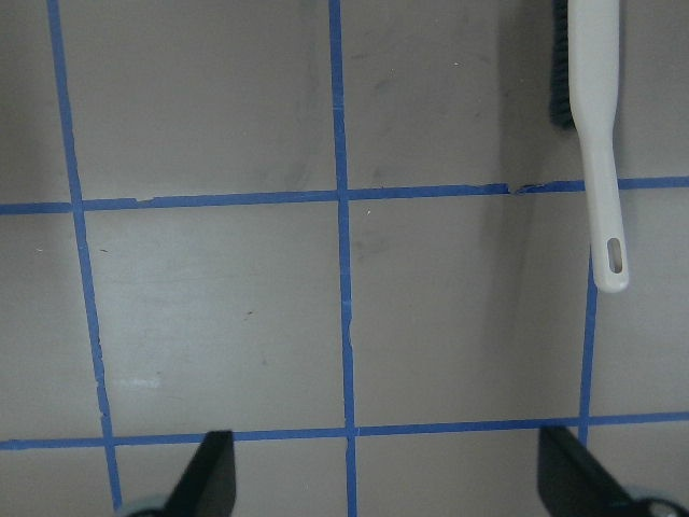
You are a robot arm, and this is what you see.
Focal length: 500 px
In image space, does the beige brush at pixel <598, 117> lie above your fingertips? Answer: Yes.
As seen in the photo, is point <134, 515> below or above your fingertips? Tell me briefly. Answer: Point <134, 515> appears below the fingertips in the photo.
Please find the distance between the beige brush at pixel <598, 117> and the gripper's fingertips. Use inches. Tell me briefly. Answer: Approximately 13.6 inches.
